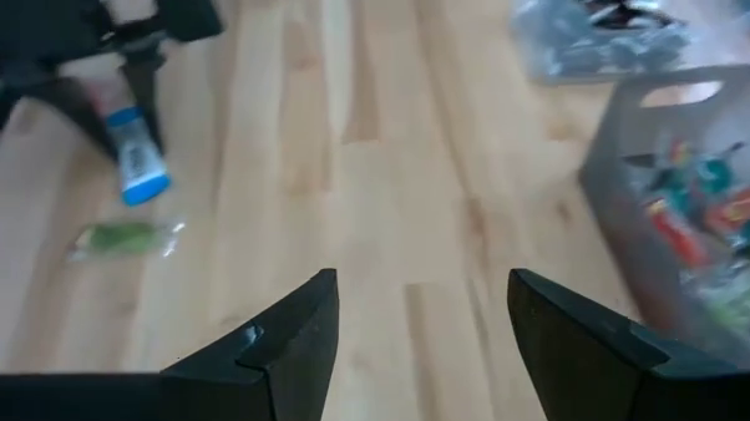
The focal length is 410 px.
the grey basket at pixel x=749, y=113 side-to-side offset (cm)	right 24.8
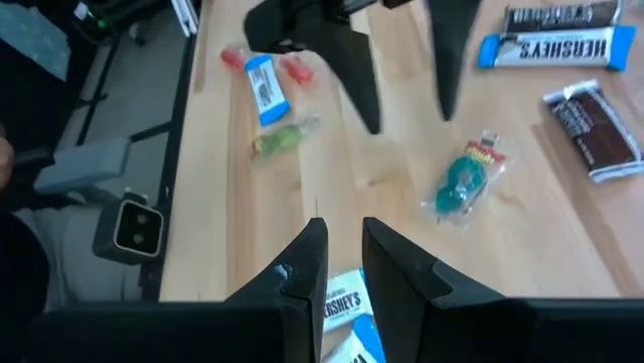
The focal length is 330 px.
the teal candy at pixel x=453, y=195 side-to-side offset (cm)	right 8.0
